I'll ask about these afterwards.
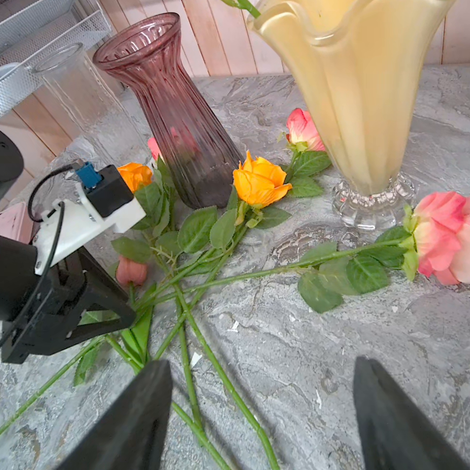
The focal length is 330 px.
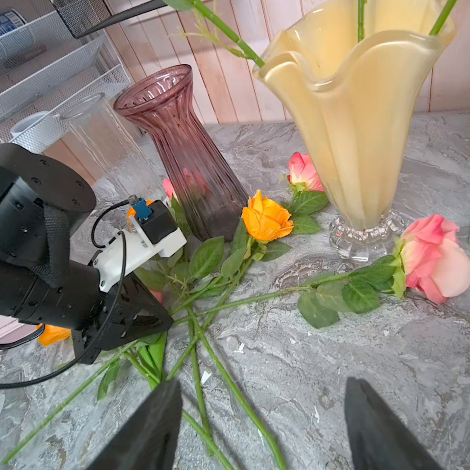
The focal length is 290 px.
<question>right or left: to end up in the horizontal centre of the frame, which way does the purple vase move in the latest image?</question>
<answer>Right.</answer>
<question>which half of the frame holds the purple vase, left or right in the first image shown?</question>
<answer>Left.</answer>
